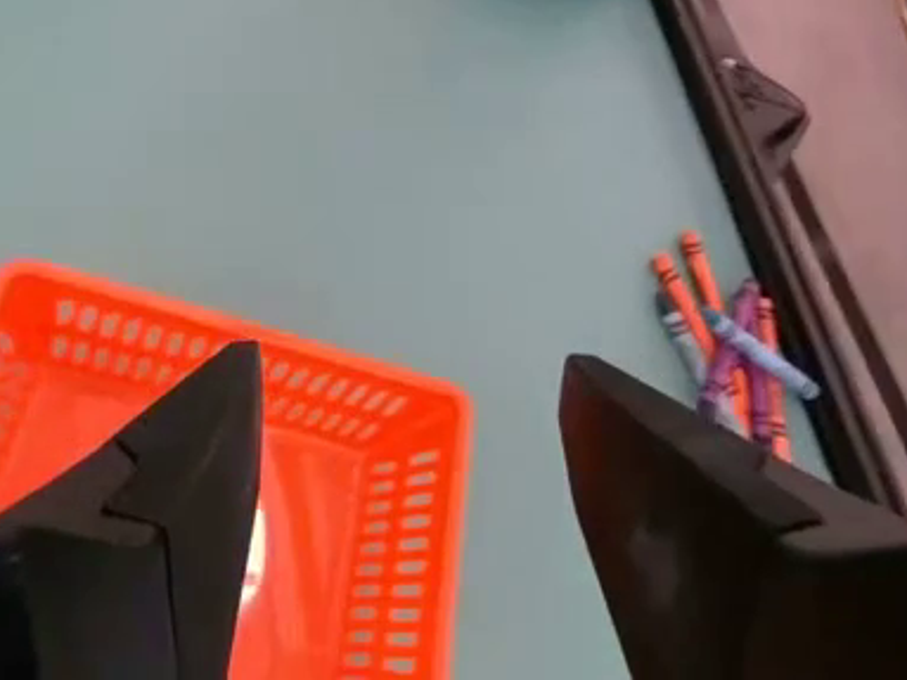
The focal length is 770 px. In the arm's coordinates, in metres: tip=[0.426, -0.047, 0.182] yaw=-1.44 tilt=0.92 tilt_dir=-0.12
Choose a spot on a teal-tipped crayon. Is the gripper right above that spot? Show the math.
Teal-tipped crayon: pixel (723, 325)
Going straight down, the gripper lands at: (202, 565)
Error right in the image ≈ 0.232 m
Error up in the image ≈ 0.114 m
Image right, in the arm's axes = (cos(yaw), sin(yaw)) = (cos(-1.44), sin(-1.44)) = (0.130, -0.991)
Image up, in the arm's axes = (-sin(yaw), cos(yaw)) = (0.991, 0.130)
Move = error right × image right + error up × image up = 0.232 × (0.130, -0.991) + 0.114 × (0.991, 0.130) = (0.143, -0.215) m
New position = tip + move = (0.426, -0.047) + (0.143, -0.215) = (0.569, -0.262) m
Distance to move = √(0.143² + (-0.215)²) = 0.258 m
Lined up (within 0.02 m)? 0.258 ≥ 0.02, so no
